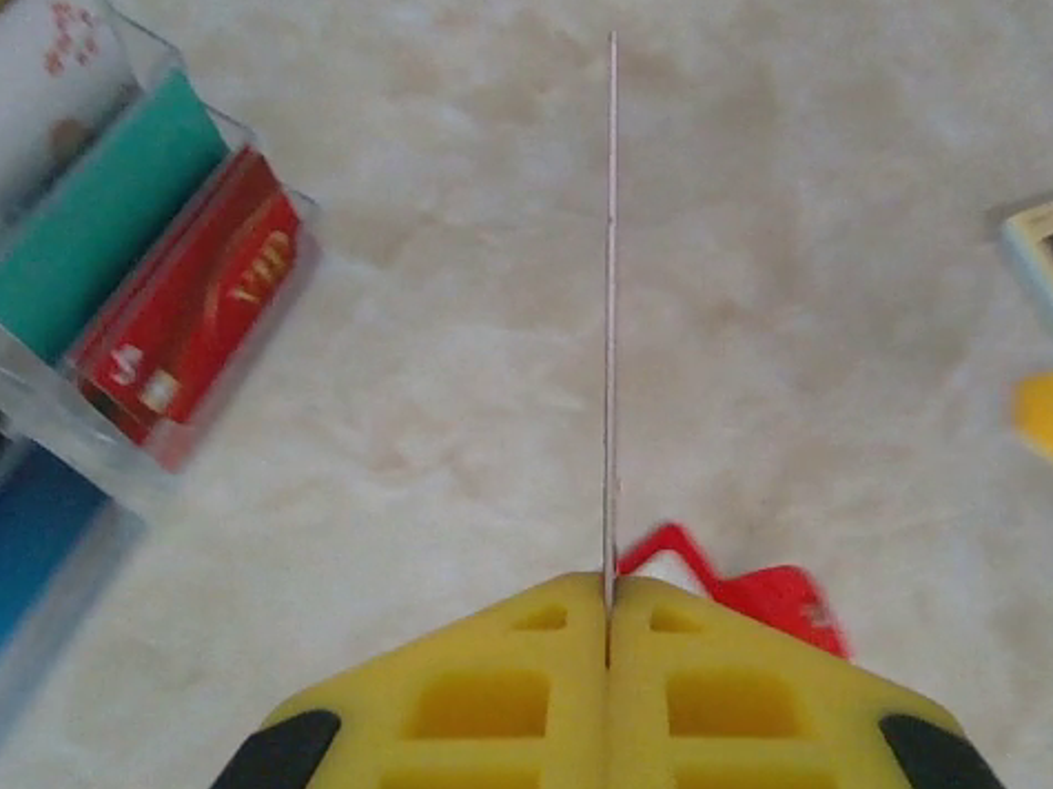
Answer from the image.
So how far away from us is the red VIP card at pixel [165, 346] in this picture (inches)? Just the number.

10.0

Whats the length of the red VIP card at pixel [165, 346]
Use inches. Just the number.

3.5

